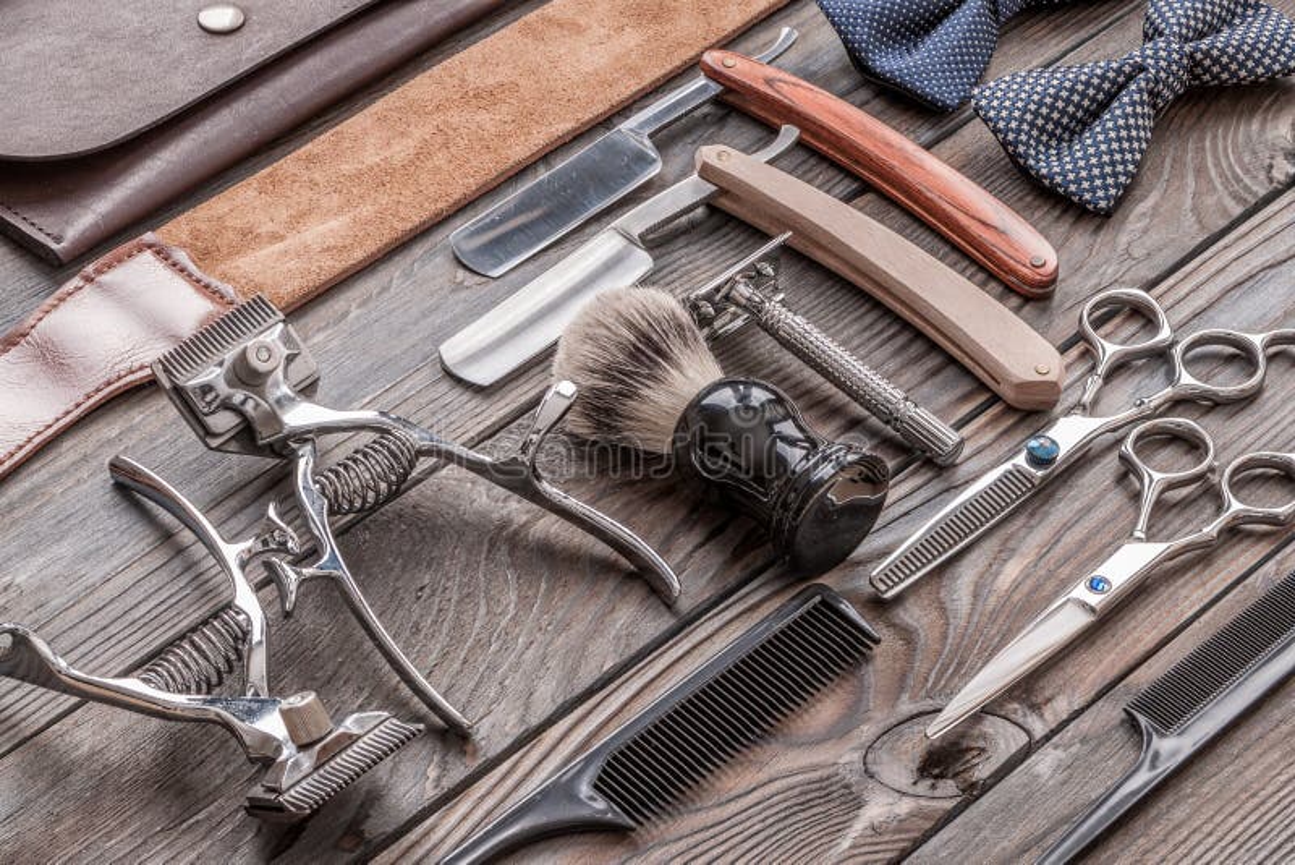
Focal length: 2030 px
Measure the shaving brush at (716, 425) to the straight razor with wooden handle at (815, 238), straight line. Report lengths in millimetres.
approximately 116 mm

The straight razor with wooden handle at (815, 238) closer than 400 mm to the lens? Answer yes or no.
no

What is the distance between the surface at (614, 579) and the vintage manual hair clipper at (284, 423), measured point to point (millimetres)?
approximately 116 mm

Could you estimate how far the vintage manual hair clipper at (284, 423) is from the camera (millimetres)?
approximately 640 mm

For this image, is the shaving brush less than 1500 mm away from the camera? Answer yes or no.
yes

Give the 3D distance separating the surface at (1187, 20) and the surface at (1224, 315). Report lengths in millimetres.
approximately 131 mm

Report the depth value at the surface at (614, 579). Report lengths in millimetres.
approximately 653 mm

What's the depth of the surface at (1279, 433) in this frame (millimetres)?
approximately 679 mm

